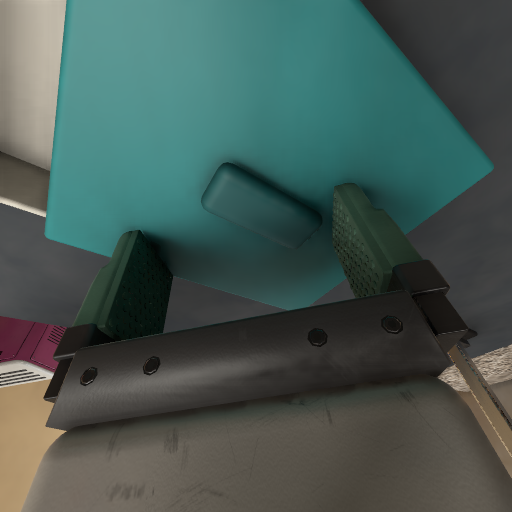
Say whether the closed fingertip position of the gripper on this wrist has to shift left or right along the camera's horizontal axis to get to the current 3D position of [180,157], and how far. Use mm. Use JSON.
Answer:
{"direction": "left", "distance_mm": 23}

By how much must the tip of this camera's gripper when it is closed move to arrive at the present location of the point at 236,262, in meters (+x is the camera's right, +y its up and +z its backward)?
(-0.004, -0.014, -0.014)

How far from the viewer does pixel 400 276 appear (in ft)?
0.243

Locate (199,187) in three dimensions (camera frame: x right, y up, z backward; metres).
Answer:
(-0.025, 0.030, -0.108)

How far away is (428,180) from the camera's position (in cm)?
11.6

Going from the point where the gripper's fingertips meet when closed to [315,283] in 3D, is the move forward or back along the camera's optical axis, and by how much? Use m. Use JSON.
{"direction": "forward", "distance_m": 0.036}

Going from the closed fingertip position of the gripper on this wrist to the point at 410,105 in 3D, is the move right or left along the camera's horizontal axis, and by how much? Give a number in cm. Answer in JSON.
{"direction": "right", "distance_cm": 6.4}

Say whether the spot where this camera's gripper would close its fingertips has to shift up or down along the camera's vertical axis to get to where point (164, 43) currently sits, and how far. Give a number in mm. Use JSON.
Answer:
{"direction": "up", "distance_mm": 52}

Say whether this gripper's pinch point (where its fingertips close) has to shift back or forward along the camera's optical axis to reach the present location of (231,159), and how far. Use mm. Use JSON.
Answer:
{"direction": "back", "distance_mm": 30}

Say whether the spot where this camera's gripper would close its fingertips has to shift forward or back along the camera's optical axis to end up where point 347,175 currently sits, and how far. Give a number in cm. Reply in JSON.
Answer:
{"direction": "back", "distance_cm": 2.1}

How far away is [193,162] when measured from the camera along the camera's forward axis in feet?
0.328

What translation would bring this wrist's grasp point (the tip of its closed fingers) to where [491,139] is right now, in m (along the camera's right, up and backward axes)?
(0.147, 0.059, -0.017)

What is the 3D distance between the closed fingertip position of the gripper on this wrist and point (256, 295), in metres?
0.055

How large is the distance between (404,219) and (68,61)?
0.497 ft

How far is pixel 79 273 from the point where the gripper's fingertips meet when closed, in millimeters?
154

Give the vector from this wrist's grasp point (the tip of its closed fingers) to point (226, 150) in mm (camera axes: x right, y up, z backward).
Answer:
(-5, 31, 33)

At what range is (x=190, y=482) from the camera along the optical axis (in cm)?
4.7

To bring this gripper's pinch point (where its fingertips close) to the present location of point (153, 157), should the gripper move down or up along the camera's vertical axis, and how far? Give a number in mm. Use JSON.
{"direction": "up", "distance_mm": 28}

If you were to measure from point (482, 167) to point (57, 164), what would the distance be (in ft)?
0.591

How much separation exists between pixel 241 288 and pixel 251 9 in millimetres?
131
